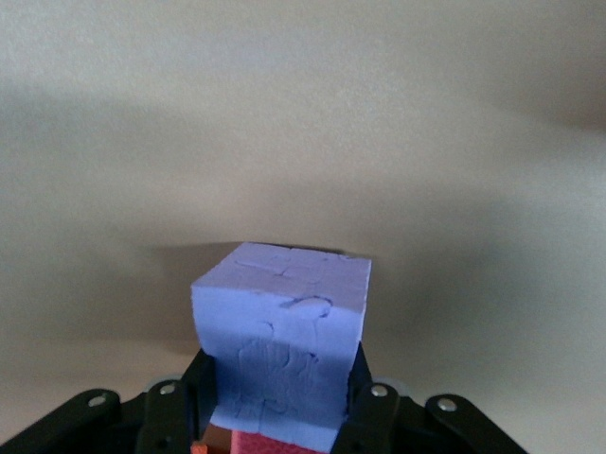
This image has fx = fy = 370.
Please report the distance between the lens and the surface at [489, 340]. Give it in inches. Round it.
9 inches

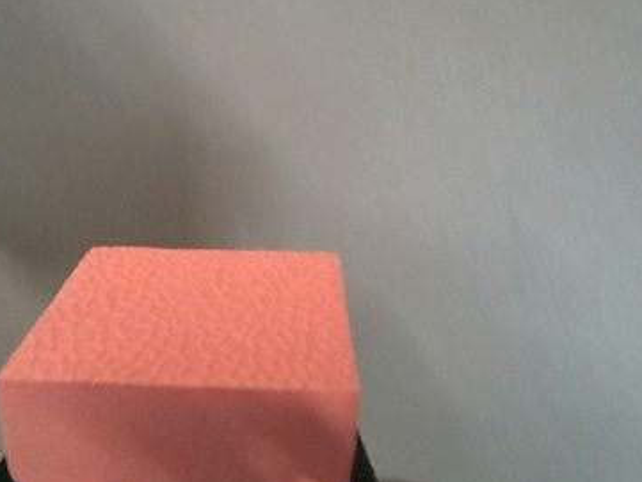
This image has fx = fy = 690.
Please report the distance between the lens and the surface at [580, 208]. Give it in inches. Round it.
9 inches

